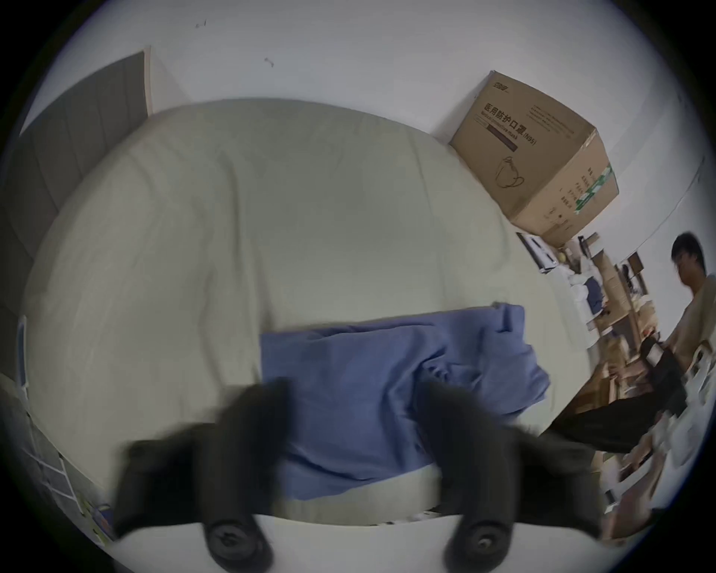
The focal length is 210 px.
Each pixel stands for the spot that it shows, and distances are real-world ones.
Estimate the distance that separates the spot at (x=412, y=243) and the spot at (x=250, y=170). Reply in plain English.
Roughly 337 millimetres.
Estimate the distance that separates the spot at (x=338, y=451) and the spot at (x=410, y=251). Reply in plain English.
Roughly 306 millimetres.
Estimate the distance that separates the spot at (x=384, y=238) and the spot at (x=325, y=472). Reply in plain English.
Roughly 331 millimetres.
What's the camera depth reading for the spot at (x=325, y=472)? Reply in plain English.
That's 151 millimetres.
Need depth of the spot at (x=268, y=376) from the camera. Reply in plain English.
It's 193 millimetres away.
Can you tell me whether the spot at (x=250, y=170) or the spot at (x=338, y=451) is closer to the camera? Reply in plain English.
The spot at (x=338, y=451) is closer.
